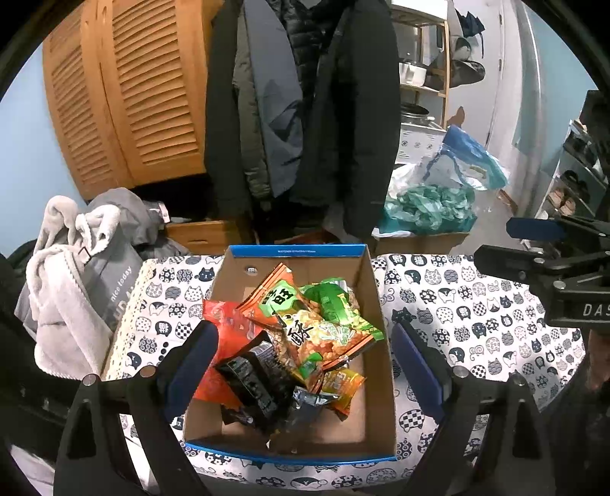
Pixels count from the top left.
d_depth(the surface at x=285, y=405, the surface at x=424, y=398): 17cm.
the surface at x=353, y=313 depth from viewpoint: 27cm.
distance camera to the surface at x=413, y=135: 69cm.
the surface at x=334, y=281 depth value: 33cm.
camera proximity the surface at x=211, y=131 vs the surface at x=243, y=425: The surface at x=243, y=425.
